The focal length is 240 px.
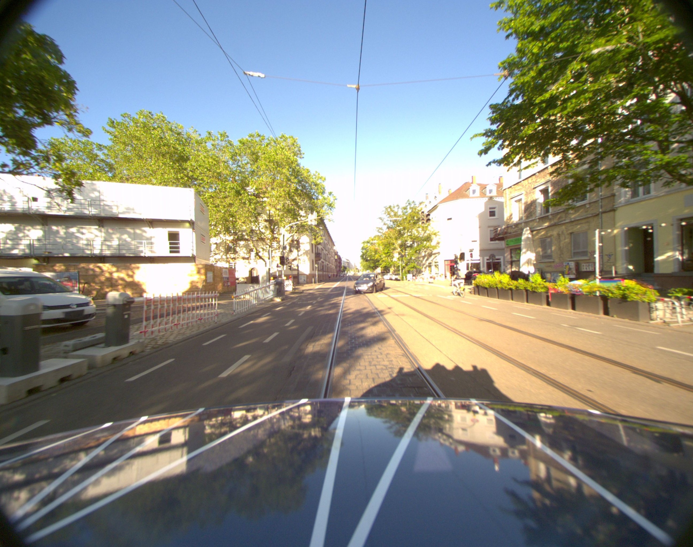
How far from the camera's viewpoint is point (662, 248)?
11360 mm

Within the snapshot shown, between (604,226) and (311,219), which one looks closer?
(604,226)

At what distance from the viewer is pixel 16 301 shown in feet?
21.3

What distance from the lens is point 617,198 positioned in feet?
43.1

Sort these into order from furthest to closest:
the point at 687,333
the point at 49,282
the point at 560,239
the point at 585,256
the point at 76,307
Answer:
the point at 560,239, the point at 585,256, the point at 49,282, the point at 76,307, the point at 687,333

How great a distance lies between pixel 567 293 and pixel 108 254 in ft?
91.1

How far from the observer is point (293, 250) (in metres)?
41.5

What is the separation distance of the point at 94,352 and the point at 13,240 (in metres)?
21.3

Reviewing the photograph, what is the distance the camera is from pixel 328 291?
23.2m

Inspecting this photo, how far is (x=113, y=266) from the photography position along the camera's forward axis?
17.4 m

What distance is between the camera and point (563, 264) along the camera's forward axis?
16.6 metres

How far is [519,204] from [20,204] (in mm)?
37593

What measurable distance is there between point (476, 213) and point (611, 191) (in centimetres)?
2348

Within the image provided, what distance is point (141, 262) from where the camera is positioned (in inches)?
742

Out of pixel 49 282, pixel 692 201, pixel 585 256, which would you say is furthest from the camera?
pixel 585 256

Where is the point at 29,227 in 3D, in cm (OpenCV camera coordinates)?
(-2196, -334, 1676)

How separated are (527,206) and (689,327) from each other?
16392 mm

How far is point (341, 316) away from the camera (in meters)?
9.90

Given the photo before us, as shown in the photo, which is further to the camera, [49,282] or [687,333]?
[49,282]

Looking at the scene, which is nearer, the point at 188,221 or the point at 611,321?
the point at 611,321

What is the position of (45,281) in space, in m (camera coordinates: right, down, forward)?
(-9.62, 0.16, 7.74)

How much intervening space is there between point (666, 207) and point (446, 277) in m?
27.2

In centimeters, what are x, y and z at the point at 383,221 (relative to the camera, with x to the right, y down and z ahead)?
(615, -936, 4197)
